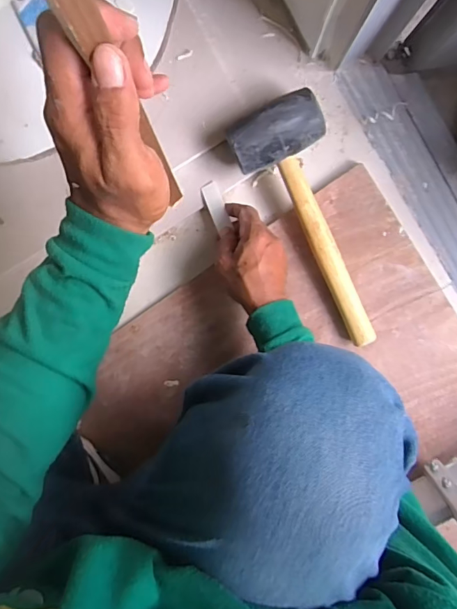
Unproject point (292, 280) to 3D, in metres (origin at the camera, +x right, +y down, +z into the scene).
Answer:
(0.090, -0.034, 0.619)

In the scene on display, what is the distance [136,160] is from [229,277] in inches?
11.28

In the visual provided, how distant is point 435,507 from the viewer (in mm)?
591

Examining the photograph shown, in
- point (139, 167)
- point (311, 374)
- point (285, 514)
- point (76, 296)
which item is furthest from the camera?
point (76, 296)

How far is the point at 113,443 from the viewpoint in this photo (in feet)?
2.146

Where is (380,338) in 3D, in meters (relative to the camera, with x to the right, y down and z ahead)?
(0.213, 0.048, 0.617)

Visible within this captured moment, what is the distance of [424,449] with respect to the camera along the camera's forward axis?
0.636 m

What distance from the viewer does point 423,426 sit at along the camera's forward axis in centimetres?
63.1

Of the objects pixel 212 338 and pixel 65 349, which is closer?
pixel 65 349

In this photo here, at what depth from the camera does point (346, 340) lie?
622 millimetres

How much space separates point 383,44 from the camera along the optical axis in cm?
54.3

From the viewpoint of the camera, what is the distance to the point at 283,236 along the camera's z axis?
0.604 m

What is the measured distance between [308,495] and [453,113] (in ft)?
2.146

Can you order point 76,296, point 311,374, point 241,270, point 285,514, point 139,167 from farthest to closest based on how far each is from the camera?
point 241,270 → point 76,296 → point 139,167 → point 311,374 → point 285,514

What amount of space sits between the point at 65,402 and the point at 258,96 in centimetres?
45.4

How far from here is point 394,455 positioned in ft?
0.742

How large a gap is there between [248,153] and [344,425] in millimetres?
394

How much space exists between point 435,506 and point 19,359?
55.9cm

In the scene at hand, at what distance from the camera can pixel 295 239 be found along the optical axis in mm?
598

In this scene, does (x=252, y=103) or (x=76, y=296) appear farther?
(x=252, y=103)

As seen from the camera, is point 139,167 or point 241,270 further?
point 241,270

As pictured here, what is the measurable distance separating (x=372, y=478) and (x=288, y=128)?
422 millimetres

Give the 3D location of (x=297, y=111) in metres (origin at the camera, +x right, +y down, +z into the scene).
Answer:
(0.080, -0.224, 0.510)
